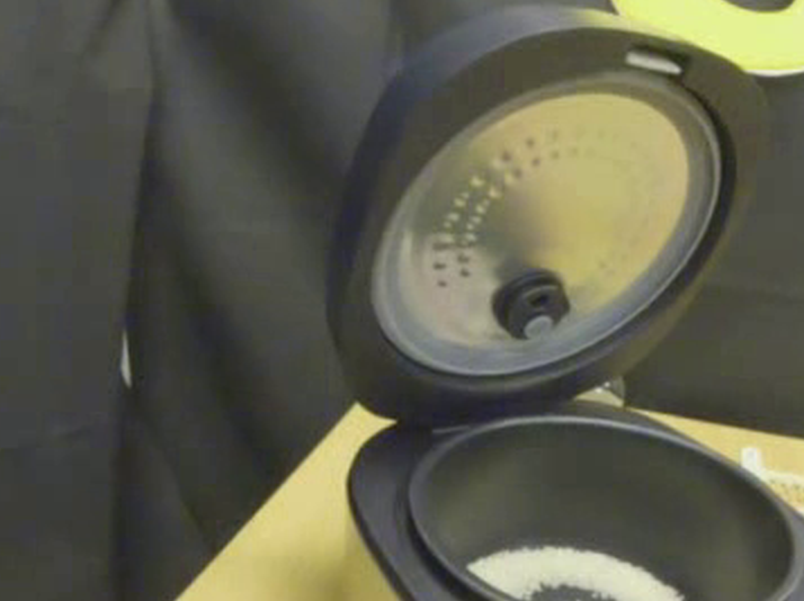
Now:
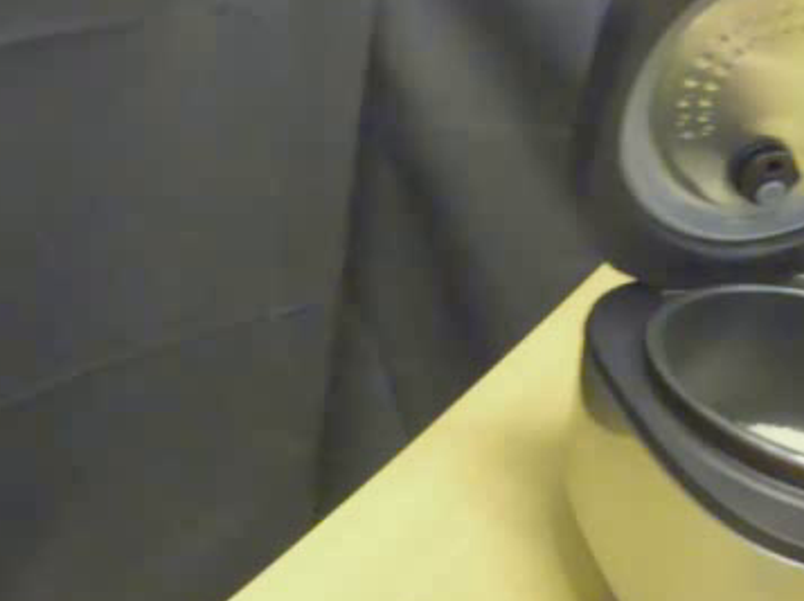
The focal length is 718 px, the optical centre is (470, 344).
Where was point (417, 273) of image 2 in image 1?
[197, 378]
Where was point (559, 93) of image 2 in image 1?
[334, 191]
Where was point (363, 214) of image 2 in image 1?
[139, 319]
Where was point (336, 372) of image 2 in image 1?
[122, 483]
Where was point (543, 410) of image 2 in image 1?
[322, 549]
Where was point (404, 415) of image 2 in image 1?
[196, 521]
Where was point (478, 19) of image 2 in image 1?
[254, 113]
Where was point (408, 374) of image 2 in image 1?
[196, 481]
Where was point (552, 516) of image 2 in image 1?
out of view
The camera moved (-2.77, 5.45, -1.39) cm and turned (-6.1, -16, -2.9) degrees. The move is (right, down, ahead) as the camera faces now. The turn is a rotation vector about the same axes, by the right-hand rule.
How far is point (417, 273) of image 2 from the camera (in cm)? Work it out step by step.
Same point in image 1: (197, 378)
Lens distortion: too large to triangulate
Depth: about 106.6 cm
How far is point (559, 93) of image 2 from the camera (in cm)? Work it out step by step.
Same point in image 1: (334, 191)
Lens distortion: too large to triangulate
Depth: about 88.0 cm
